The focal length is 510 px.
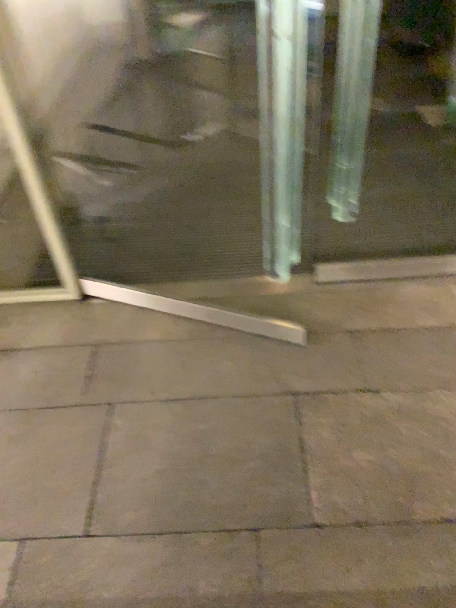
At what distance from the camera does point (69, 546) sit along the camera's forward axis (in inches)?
66.8

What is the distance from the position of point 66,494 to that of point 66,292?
3.48ft

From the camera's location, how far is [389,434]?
1941 mm

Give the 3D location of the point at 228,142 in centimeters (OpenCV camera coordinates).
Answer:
(1, -123, 404)

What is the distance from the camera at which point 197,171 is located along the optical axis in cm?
371

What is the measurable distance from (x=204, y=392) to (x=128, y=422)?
338mm

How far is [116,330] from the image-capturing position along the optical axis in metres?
2.48

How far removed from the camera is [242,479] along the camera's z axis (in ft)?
6.05

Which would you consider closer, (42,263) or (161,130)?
(42,263)

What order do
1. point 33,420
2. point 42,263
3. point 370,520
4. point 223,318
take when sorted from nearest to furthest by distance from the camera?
1. point 370,520
2. point 33,420
3. point 223,318
4. point 42,263

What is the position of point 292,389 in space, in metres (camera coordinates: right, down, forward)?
(0.28, 0.39, 2.14)

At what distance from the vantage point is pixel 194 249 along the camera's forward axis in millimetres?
2990

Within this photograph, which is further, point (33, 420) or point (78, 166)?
point (78, 166)

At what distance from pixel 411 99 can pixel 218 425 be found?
3.63m

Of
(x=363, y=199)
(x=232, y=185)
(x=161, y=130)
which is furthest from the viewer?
(x=161, y=130)

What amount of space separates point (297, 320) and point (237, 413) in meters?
0.60

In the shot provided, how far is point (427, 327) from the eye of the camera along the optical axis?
237 cm

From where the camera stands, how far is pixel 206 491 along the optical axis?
1.82 metres

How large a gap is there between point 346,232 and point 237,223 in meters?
0.67

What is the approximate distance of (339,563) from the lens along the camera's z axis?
63.0 inches

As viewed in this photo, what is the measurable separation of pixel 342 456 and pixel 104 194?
2.48m

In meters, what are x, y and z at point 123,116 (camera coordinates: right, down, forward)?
(-0.94, -1.65, 4.64)

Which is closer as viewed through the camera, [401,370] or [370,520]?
[370,520]
